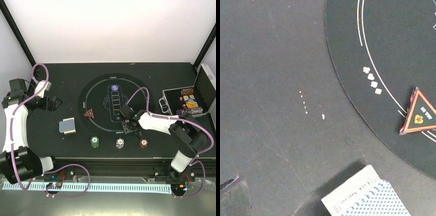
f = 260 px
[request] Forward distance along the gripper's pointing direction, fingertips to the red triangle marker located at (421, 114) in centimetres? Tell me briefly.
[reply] Around 22.4 cm to go.
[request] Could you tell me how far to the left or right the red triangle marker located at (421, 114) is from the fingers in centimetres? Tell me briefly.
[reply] It's 6.8 cm right.
